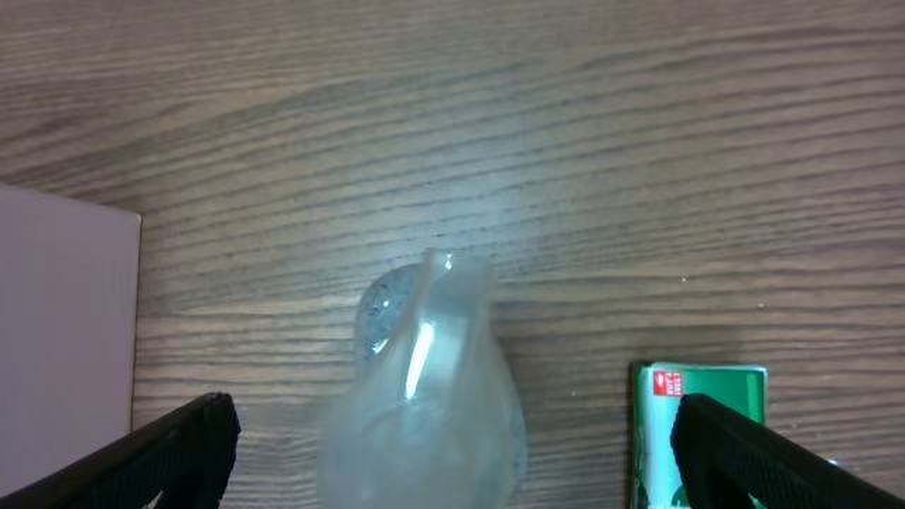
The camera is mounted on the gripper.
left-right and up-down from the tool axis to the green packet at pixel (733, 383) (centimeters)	12.9 right and 6.9 down
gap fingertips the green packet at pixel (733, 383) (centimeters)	17.3
